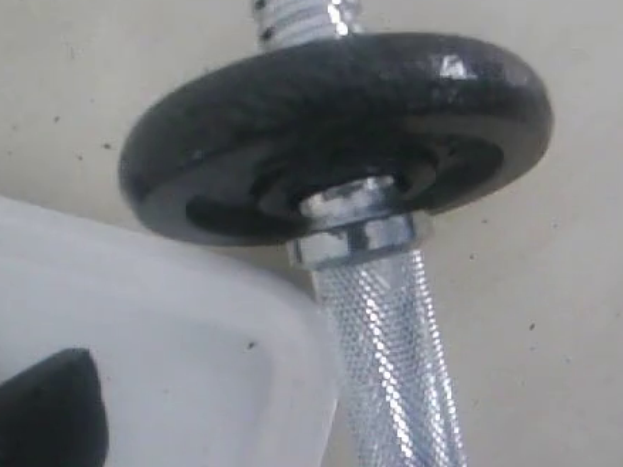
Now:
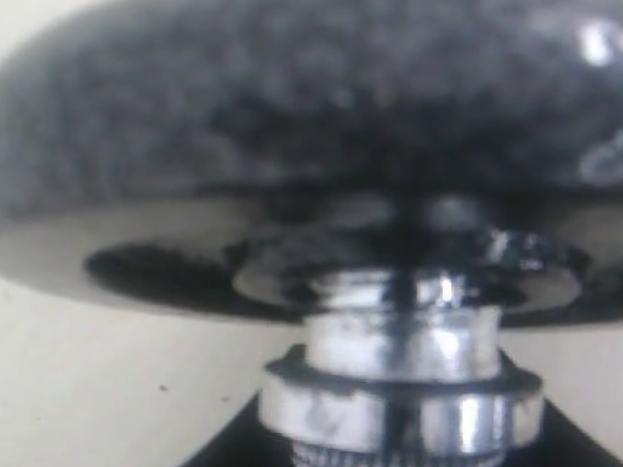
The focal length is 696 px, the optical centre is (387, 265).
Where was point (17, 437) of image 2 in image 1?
hidden
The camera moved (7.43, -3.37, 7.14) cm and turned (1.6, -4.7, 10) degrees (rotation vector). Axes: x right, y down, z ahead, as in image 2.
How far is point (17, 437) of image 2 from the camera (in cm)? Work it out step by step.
Same point in image 1: hidden, so can't triangulate
Depth by eye ≈ 13.1 cm
